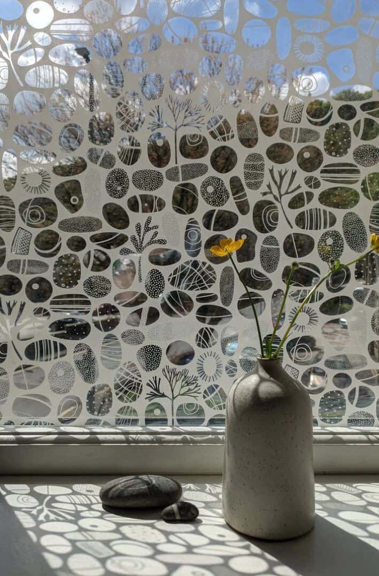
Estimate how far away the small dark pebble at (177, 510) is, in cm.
48.1
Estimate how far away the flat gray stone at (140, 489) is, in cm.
50.1
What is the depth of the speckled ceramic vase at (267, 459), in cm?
44.8
